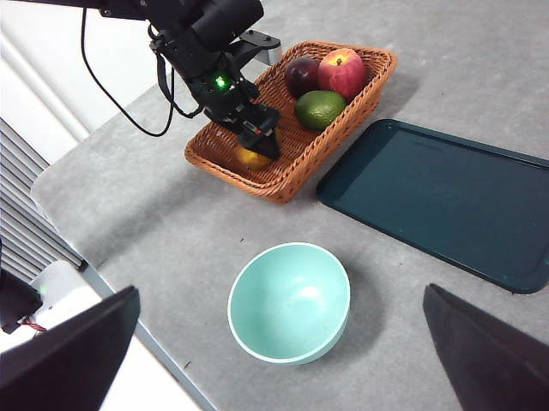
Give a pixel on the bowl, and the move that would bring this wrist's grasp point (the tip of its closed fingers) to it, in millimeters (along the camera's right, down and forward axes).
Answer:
[291, 301], offset (10, 75, 292)

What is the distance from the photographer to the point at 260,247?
1.574 feet

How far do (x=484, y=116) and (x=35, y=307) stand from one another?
2.102 feet

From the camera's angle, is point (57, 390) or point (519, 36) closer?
point (57, 390)

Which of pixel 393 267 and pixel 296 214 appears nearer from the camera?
pixel 393 267

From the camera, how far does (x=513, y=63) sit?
1.779ft

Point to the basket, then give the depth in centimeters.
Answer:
(343, 120), 48.7 centimeters

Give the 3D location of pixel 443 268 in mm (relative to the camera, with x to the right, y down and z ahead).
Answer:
(163, 65, 391)

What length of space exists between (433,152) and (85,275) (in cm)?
49.5

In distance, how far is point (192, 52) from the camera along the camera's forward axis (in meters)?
0.41

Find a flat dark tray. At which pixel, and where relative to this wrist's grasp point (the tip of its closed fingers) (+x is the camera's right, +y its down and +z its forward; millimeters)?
[437, 197], offset (177, -38, 318)

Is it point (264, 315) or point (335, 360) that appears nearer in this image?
point (335, 360)

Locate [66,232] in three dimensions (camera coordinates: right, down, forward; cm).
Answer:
(-33.6, 4.4, 60.8)

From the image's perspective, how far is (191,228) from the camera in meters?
0.53

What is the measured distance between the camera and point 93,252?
0.56m

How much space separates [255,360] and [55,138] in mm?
1290

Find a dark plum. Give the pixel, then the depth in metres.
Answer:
[300, 76], 0.564 metres

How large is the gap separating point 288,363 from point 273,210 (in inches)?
8.53

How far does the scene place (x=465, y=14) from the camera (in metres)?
0.65

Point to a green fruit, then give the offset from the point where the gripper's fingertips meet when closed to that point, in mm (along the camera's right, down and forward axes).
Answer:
[319,108], offset (50, -160, 400)

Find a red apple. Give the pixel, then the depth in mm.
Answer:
[343,72], 529 mm

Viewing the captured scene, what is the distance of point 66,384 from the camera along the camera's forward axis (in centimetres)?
8.8

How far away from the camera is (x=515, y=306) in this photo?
34.9 cm
